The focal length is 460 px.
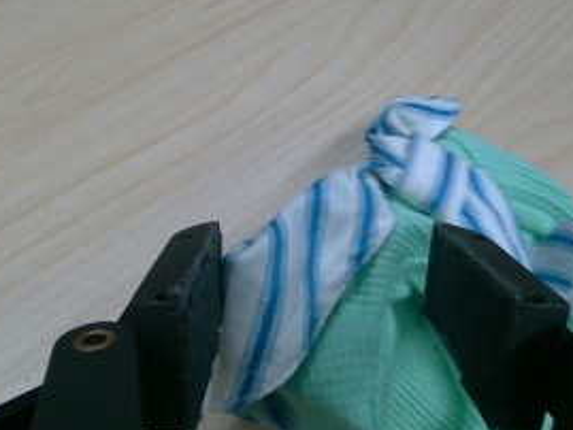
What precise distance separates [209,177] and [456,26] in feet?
0.538

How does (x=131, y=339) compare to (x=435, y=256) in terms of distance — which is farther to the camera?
(x=435, y=256)

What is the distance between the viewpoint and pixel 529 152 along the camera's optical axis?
21.2cm

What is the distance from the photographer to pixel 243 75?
0.218m

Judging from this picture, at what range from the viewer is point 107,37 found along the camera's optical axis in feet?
0.730

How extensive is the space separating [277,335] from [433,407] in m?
0.049

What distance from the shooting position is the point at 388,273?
0.121 m

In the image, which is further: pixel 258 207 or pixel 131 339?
pixel 258 207

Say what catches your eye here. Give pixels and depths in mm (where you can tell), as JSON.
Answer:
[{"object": "green knit", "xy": [388, 379]}, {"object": "striped fabric", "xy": [303, 284], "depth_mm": 108}]

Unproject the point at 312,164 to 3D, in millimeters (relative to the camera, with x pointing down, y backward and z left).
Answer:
(-21, -196, -11)

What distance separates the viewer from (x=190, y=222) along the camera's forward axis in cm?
17.7

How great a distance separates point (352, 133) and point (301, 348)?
0.126m

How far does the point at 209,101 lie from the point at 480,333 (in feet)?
0.531

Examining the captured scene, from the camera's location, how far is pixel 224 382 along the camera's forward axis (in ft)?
0.346

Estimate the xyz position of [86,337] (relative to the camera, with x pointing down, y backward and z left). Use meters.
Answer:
(0.018, -0.067, 0.030)

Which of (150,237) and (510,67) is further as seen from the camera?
(510,67)

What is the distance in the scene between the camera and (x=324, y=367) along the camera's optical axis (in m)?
0.109

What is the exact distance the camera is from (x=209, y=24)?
0.767 feet
